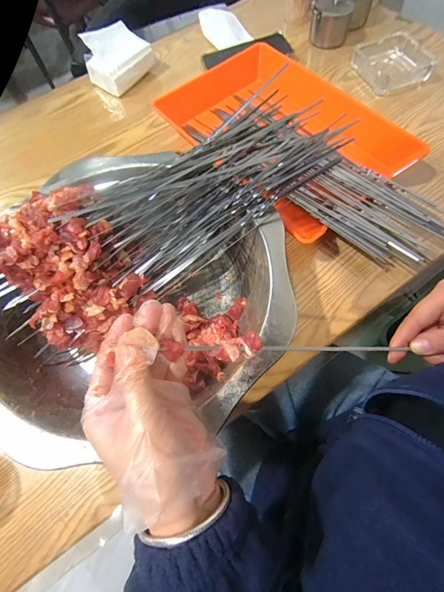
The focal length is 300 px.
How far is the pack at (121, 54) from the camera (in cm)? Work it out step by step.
Edges: (97, 29), (120, 97)
Actual span: about 13.1 cm
Span in pixels = sqrt((120 - 97)^2 + (97 - 29)^2) = 72 px
Distance from the camera = focal length * actual span / span in pixels = 300 * 13.1 / 72 = 54.6 cm
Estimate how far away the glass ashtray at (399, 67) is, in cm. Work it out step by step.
Edges: (359, 76), (429, 51)
Actual span: about 13.1 cm
Span in pixels = sqrt((429 - 359)^2 + (76 - 51)^2) = 74 px
Distance from the camera = focal length * actual span / span in pixels = 300 * 13.1 / 74 = 53.1 cm
